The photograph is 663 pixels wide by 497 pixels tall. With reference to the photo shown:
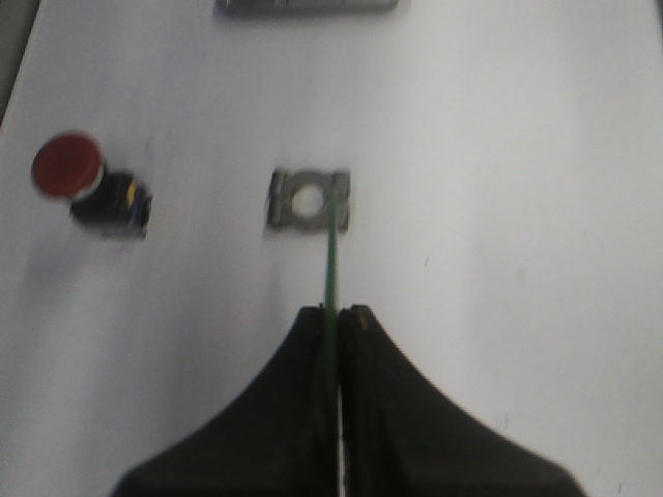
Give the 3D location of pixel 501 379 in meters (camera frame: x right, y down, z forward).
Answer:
(0.095, 0.086, 0.289)

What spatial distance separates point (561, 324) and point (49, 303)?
0.309 metres

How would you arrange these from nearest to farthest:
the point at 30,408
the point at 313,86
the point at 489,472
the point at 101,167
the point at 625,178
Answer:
the point at 489,472 < the point at 101,167 < the point at 30,408 < the point at 625,178 < the point at 313,86

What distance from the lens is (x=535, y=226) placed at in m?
0.319

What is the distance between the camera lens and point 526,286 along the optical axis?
1.005ft

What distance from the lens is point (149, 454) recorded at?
286 mm

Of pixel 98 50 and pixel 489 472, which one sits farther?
pixel 98 50

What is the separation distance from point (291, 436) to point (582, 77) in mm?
364

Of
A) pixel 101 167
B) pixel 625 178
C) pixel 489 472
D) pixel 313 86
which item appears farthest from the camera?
pixel 313 86

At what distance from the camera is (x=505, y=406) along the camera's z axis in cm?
28.4

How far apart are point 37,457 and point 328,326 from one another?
27.0 centimetres

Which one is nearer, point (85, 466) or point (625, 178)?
point (85, 466)

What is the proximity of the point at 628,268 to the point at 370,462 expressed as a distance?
29.8 centimetres

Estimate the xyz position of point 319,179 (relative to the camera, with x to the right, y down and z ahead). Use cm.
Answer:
(-0.8, -3.1, 33.2)

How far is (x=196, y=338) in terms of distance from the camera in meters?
0.308

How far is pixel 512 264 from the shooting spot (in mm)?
312

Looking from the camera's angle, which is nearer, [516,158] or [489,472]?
[489,472]

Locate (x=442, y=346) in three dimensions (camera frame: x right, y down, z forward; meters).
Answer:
(0.064, 0.069, 0.297)

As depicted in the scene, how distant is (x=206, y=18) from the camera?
0.395 metres

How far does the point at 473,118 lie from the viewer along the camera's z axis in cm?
34.9

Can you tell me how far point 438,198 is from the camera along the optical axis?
1.084 feet

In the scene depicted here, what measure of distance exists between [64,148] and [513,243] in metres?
0.262

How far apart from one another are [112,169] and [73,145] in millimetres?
79
